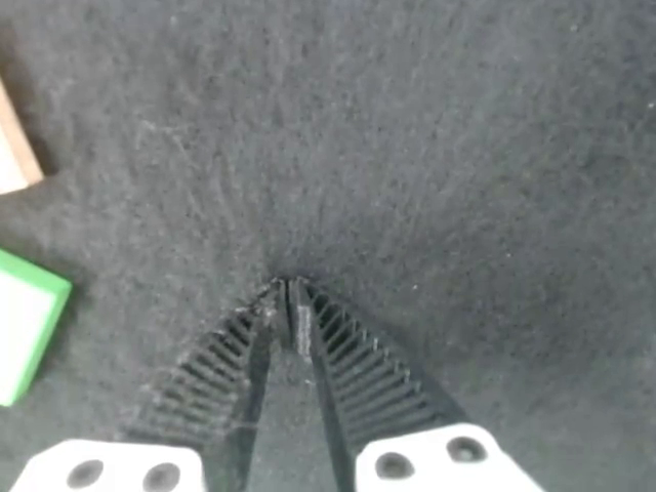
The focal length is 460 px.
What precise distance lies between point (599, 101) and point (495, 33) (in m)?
0.030

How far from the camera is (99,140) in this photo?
110 mm

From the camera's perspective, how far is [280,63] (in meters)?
0.104

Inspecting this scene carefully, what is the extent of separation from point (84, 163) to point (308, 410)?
8.9 cm

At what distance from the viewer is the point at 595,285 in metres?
0.125

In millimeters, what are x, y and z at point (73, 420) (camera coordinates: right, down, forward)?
(-74, 55, 140)

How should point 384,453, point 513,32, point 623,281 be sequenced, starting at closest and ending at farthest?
point 384,453, point 513,32, point 623,281

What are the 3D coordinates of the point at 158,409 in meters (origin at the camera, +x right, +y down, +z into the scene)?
(-0.030, 0.031, 0.084)

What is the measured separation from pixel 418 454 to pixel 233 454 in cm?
3.3

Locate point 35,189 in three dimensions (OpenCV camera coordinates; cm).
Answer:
(-7.0, -1.2, 11.5)

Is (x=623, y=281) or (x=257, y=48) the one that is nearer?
(x=257, y=48)

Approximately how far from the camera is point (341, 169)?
113 millimetres

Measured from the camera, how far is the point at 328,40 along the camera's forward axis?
0.102 m

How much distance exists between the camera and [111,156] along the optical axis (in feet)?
0.366

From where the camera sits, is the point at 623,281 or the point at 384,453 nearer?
the point at 384,453

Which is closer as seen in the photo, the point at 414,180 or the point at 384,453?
the point at 384,453

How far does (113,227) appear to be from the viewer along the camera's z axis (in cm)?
11.8

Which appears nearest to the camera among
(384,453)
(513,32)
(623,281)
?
(384,453)

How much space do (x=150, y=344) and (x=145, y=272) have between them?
0.073ft

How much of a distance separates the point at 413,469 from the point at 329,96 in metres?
0.078

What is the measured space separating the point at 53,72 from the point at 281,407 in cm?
10.3

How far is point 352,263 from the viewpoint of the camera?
12.3 centimetres

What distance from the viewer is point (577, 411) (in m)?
0.136
